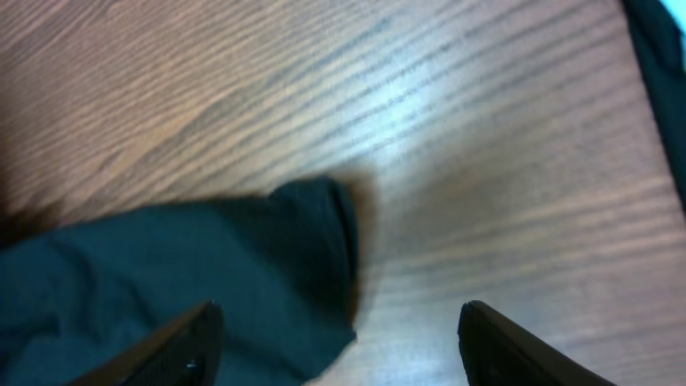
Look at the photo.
> L/R offset to the black garment at <103, 278> from the tips in centimetres? Just the number. Positive means right.
-16.7
> How much more must the gripper move forward for its fingers to be level with the black garment at <103, 278> in centimetres? Just the number.
12.2
